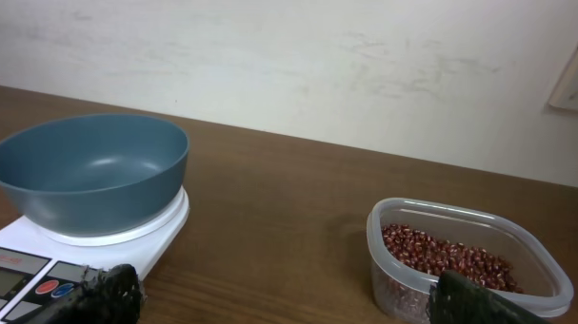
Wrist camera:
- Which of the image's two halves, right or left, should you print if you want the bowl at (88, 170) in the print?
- left
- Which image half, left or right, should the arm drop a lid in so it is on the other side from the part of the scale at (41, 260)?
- right
